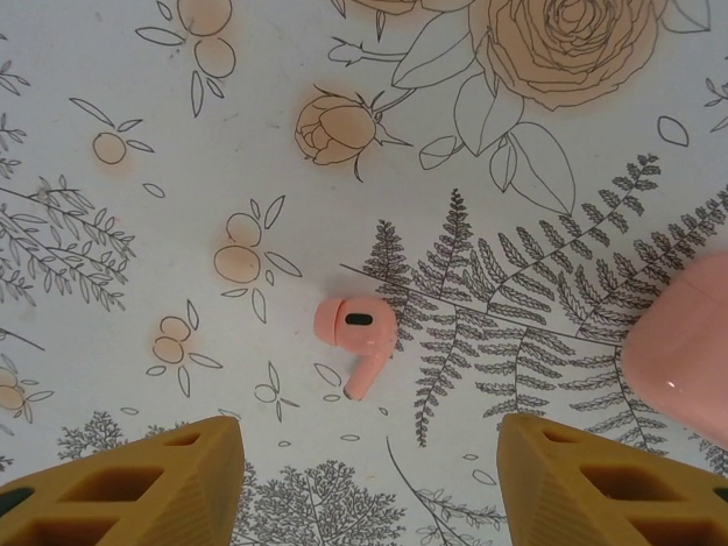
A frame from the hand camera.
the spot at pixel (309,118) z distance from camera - 4 inches.
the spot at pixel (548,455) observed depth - 3 inches.
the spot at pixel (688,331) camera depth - 4 inches.
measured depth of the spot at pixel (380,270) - 5 inches.
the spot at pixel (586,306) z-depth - 5 inches.
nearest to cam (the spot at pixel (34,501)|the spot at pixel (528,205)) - The spot at pixel (34,501).
